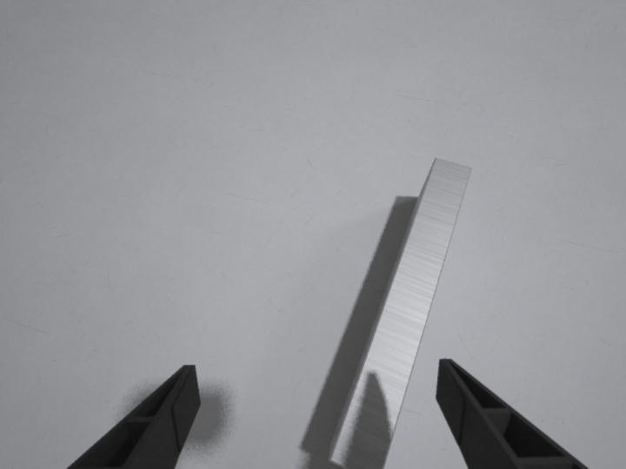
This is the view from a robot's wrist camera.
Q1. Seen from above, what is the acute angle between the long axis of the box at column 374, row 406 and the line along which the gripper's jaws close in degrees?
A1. 65°

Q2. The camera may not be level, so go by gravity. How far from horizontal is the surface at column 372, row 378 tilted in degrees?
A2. 0°

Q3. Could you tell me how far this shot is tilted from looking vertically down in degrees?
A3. 25°

